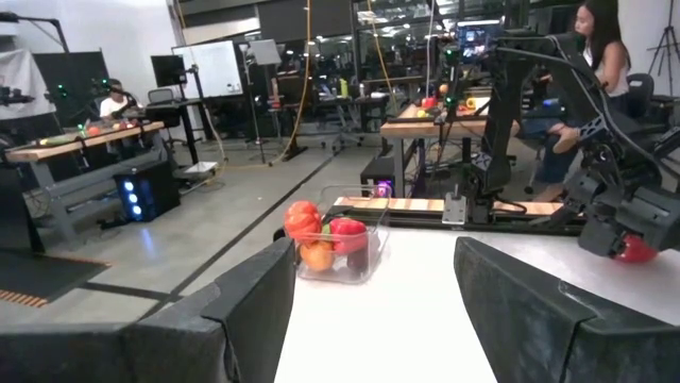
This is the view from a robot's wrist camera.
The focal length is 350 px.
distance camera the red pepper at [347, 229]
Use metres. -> 0.679 m.
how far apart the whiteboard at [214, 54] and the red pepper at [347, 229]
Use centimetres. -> 454.7 cm.
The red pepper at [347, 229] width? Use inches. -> 2.4 in.
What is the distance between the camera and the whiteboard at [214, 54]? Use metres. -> 4.452 m.
